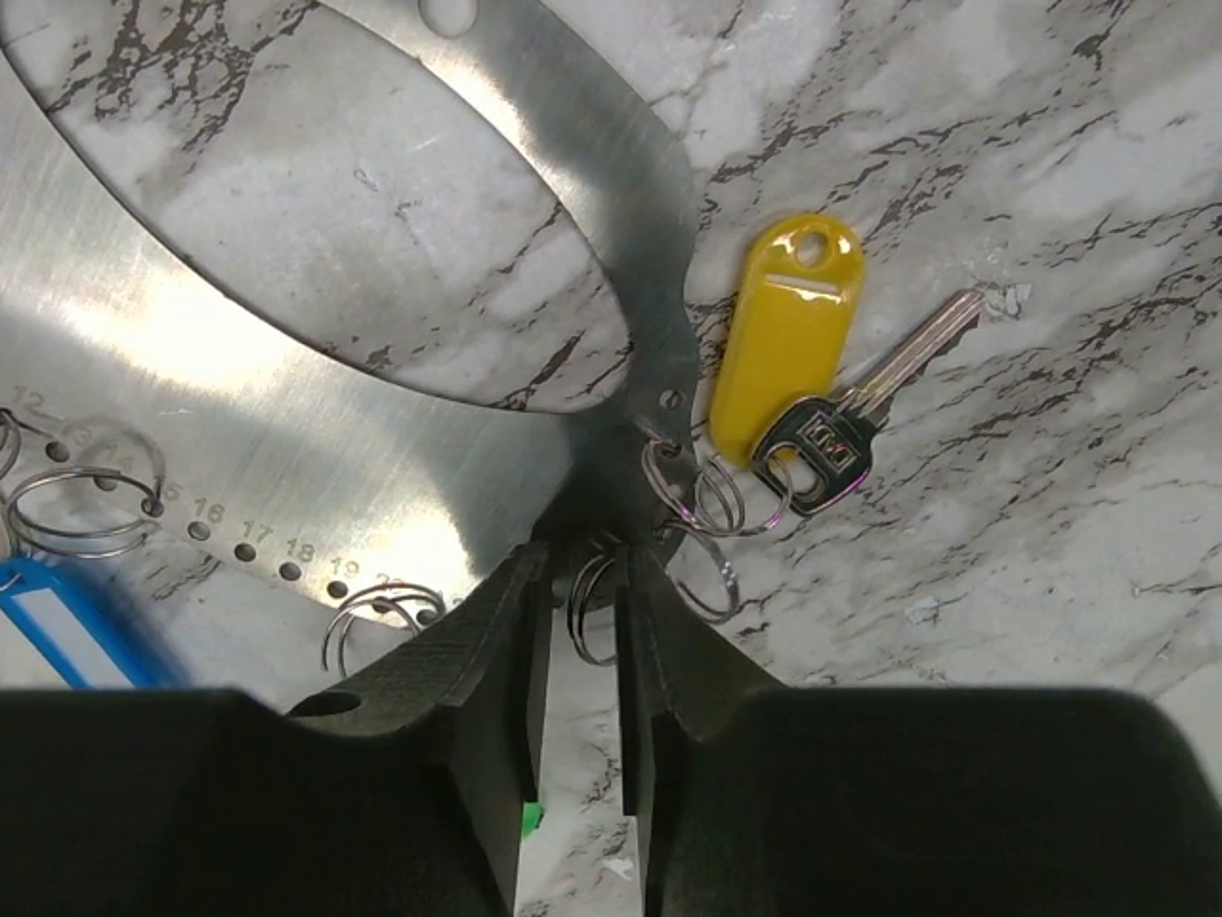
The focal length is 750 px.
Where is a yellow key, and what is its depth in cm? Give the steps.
Location: (804, 277)
Edges: (765, 430), (820, 214)
Size in the image = sqrt((820 - 765)**2 + (430 - 214)**2) = 223 px
Real size ~ 4.0 cm
Depth = focal length * real size / size in the image = 750 * 4.0 / 223 = 13.5 cm
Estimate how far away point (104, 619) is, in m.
0.151
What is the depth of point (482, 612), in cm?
10.4
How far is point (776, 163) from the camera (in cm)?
12.9
